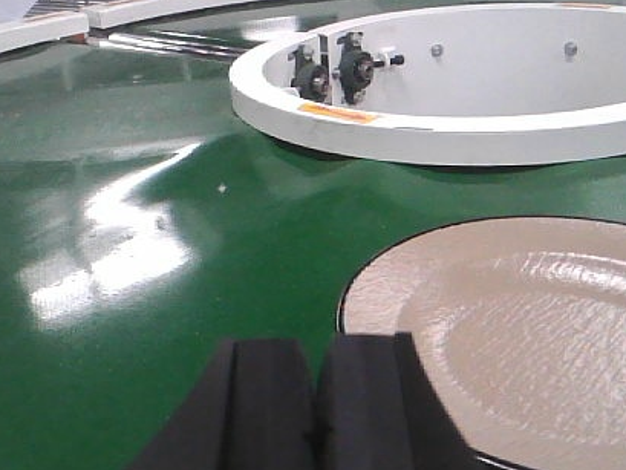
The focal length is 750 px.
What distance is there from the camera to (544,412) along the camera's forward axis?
0.339 metres

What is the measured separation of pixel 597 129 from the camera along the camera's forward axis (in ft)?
2.030

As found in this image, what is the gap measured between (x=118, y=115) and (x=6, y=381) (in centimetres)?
49.6

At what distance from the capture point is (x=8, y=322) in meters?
0.461

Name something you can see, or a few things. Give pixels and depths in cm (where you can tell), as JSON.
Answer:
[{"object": "green belt", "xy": [69, 328], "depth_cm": 45.1}, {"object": "white inner ring", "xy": [484, 133]}]

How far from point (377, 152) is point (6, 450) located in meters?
0.396

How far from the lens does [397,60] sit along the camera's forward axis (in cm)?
111.0

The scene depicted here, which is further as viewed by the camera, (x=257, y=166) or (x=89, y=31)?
(x=89, y=31)

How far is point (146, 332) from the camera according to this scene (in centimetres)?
44.1

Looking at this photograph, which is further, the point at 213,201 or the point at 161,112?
the point at 161,112

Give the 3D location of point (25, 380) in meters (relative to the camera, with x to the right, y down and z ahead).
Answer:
(-0.153, 0.077, 0.407)

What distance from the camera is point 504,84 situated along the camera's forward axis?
115.2 centimetres

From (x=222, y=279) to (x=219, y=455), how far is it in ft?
1.334

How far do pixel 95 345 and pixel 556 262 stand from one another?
10.34 inches

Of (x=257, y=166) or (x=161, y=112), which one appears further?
(x=161, y=112)

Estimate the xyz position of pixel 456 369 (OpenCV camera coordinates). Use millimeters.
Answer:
(70, 65, 369)

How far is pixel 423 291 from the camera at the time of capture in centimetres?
40.5

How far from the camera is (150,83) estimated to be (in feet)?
3.208
